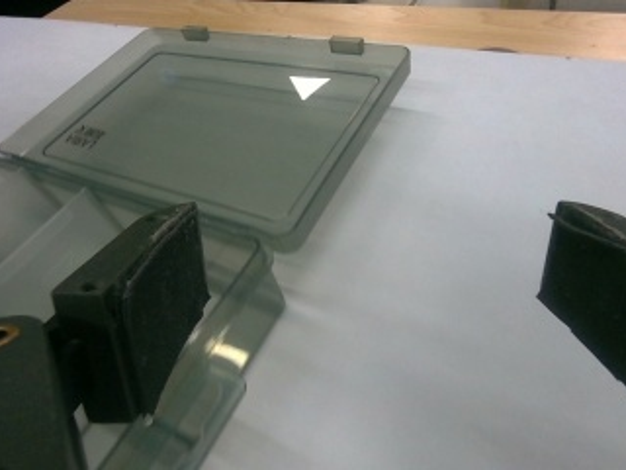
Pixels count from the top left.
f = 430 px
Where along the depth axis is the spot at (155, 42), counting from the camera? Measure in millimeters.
386
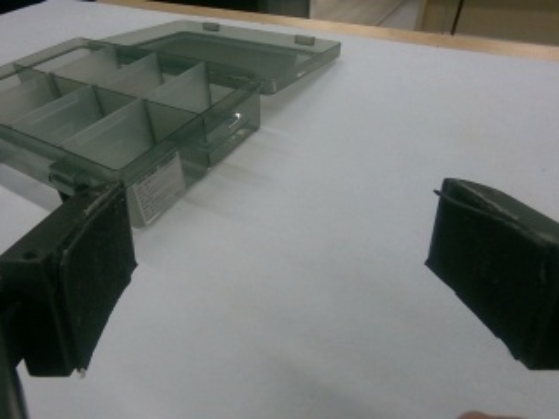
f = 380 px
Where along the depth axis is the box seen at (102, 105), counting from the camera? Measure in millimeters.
253
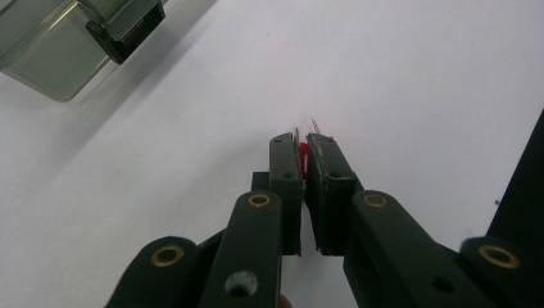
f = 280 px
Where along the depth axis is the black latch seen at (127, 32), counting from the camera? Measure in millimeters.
91
